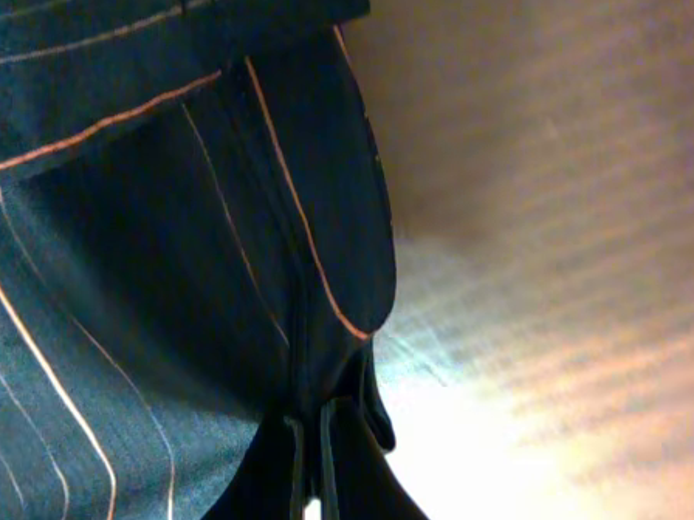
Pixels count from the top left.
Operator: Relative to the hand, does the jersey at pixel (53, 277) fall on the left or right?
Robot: Left
